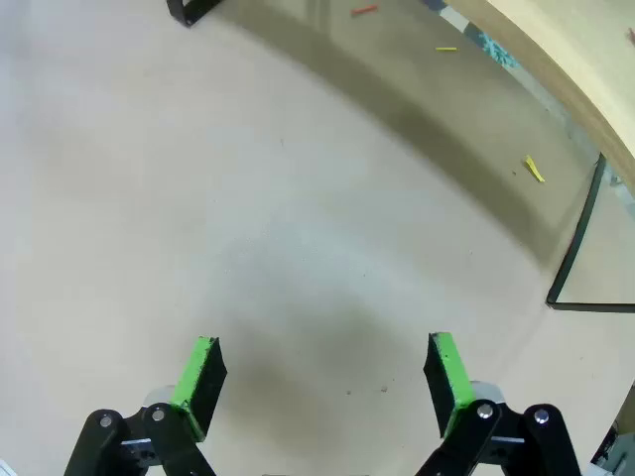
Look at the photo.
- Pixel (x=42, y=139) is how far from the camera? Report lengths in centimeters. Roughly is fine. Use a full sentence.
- The camera sees pixel (x=42, y=139) at a depth of 23 cm.
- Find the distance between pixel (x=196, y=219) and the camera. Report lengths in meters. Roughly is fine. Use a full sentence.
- The distance between the lens and pixel (x=196, y=219) is 0.24 m.
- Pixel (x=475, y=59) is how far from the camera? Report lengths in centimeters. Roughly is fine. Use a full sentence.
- From the lens, pixel (x=475, y=59) is about 28 cm away.
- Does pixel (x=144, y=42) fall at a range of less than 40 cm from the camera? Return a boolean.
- true
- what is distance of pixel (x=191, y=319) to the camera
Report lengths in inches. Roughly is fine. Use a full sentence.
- The camera is separated from pixel (x=191, y=319) by 9 in.
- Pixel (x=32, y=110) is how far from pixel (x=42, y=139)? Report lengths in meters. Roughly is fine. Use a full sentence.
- A string stretched from pixel (x=42, y=139) to pixel (x=32, y=110) would measure 0.04 m.
